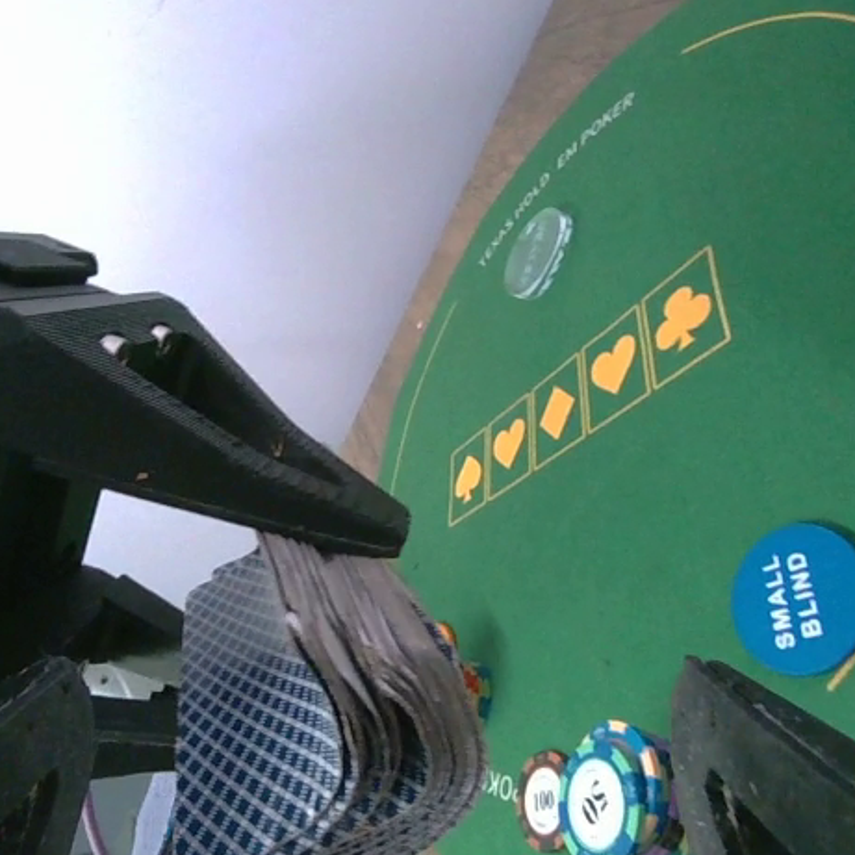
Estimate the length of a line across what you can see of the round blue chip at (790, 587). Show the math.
Actual span ≈ 4.6 cm
Opposite edges: (752, 549), (853, 650)
Apparent span = √((853 - 752)² + (650 - 549)²) = 143 px
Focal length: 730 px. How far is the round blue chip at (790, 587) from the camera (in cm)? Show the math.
Distance = focal length · actual span / apparent span = 730 · 4.6 / 143 = 23.5 cm
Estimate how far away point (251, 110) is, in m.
0.66
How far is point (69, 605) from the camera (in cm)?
17.2
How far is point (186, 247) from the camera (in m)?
0.70
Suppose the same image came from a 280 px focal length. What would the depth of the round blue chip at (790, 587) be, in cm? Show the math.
Distance = focal length · actual span / apparent span = 280 · 4.6 / 143 = 9.0 cm
